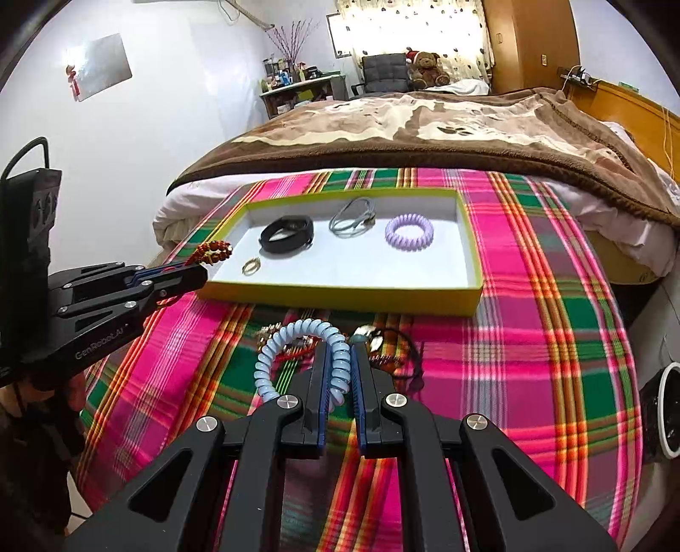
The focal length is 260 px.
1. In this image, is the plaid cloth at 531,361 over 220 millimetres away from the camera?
No
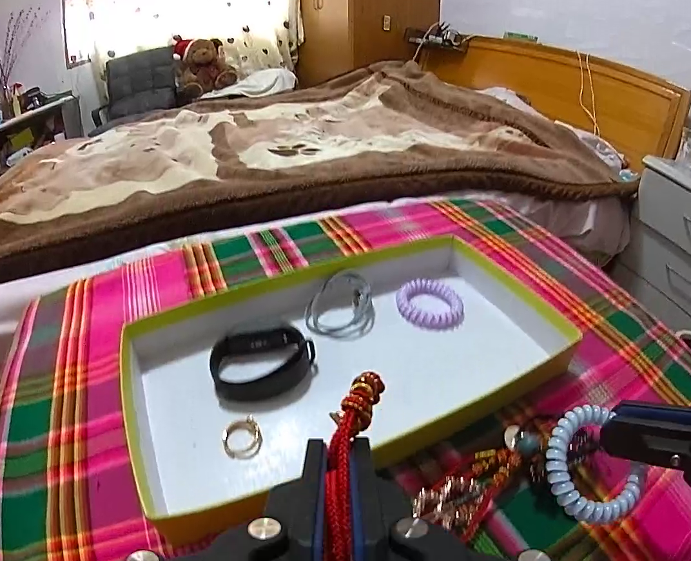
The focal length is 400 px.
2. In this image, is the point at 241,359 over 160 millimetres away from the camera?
Yes
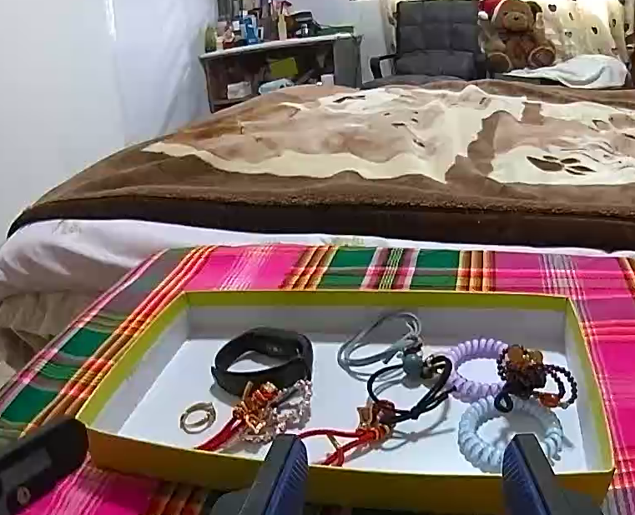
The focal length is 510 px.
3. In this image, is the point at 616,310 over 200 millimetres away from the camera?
Yes
